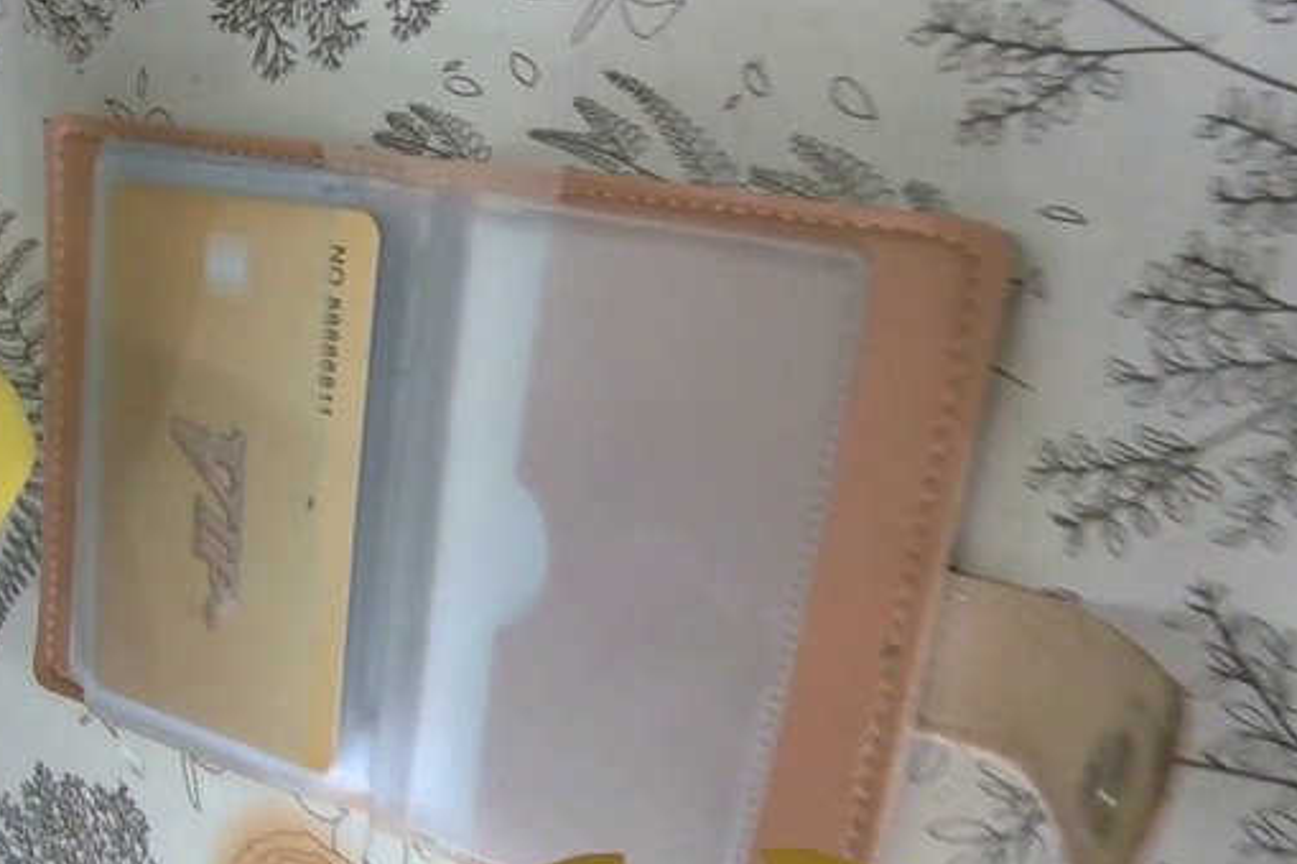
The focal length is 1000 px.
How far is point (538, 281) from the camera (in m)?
0.138
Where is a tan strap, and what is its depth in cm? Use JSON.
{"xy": [1035, 681], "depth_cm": 12.1}
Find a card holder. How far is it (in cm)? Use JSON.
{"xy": [554, 572], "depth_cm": 13.9}
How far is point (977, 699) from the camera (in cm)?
12.4
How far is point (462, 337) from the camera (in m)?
0.144
